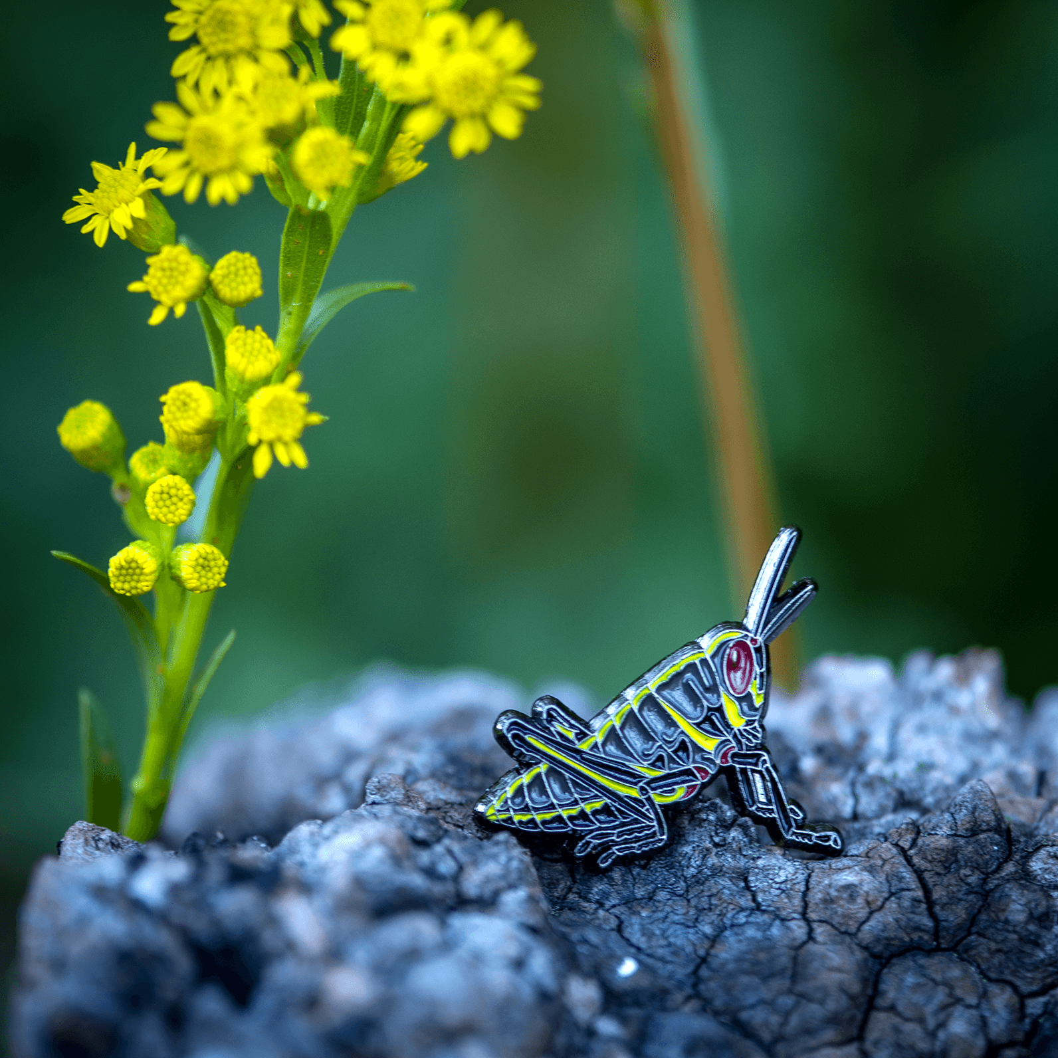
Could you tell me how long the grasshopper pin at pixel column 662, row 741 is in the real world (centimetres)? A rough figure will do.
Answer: 3 cm
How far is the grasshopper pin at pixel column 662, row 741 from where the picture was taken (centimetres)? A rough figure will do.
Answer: 12 cm
